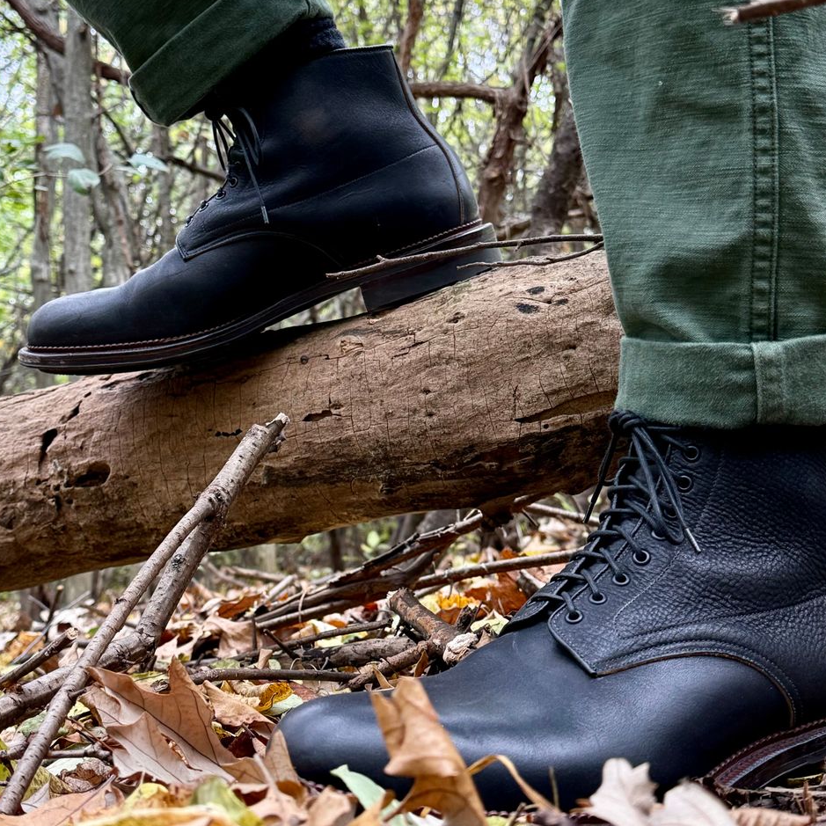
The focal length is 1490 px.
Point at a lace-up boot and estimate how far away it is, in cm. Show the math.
Pixel: (286, 224)
Endpoints: (40, 369), (434, 132)
Span in the image = sqrt((434 - 40)^2 + (369 - 132)^2) = 460 px
Physical span ≈ 28.5 cm
Distance from the camera = focal length * physical span / span in the image = 1490 * 28.5 / 460 = 92.3 cm
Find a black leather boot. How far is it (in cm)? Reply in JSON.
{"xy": [676, 634], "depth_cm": 67.7}
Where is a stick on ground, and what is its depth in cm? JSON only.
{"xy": [135, 588], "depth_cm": 69.0}
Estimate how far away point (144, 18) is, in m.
0.88
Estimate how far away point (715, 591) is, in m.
0.68
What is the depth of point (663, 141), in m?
0.69
